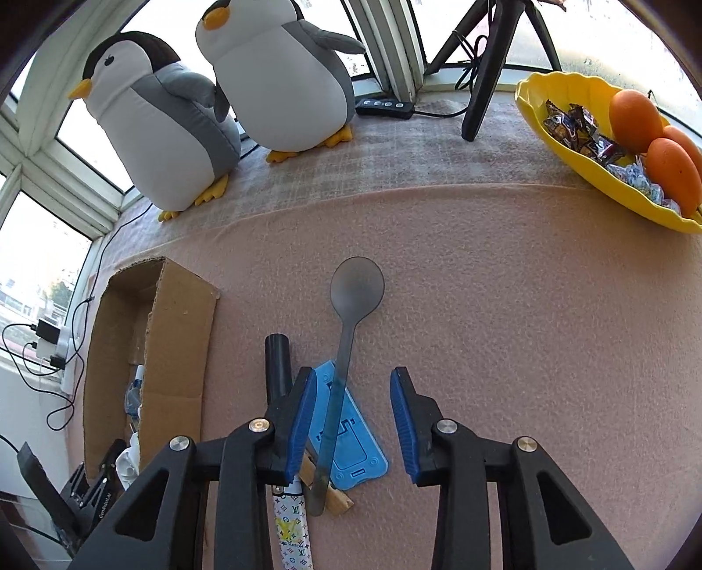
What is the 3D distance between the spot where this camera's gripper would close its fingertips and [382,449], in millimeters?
51

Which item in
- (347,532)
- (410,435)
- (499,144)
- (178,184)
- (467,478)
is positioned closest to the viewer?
(467,478)

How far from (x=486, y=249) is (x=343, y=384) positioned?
0.412 ft

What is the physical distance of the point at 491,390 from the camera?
0.13m

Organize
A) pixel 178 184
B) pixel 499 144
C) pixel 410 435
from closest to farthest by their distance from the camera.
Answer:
pixel 410 435 → pixel 499 144 → pixel 178 184

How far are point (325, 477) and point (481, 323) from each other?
0.420 ft

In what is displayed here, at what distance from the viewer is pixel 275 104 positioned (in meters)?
0.20

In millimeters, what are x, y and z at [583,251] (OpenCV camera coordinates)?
(162, -38, 136)

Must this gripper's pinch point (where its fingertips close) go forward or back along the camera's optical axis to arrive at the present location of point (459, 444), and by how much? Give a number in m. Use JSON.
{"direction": "back", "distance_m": 0.062}

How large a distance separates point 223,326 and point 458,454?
0.20m

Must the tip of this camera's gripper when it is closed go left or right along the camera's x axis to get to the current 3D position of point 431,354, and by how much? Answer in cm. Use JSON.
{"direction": "right", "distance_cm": 4.5}

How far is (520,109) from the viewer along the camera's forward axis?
13.6cm

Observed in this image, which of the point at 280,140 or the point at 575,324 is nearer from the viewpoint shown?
the point at 575,324

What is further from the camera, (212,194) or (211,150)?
(212,194)

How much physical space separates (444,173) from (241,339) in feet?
0.69

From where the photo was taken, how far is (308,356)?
0.579 ft

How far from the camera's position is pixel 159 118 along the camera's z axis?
18.9 centimetres

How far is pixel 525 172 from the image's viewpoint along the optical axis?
0.17 meters

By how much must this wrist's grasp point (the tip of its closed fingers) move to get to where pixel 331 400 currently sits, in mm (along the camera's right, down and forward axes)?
(-13, 19, 21)

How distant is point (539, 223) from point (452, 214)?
67 mm

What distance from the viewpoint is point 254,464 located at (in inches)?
2.37

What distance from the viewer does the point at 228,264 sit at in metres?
0.23

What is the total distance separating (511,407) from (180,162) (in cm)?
39.1

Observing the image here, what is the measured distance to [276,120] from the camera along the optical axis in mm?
216

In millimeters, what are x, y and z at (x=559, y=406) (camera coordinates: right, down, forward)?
(120, 59, 115)

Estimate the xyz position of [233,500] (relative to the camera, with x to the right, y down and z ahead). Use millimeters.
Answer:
(-28, 46, 47)

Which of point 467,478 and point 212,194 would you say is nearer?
point 467,478
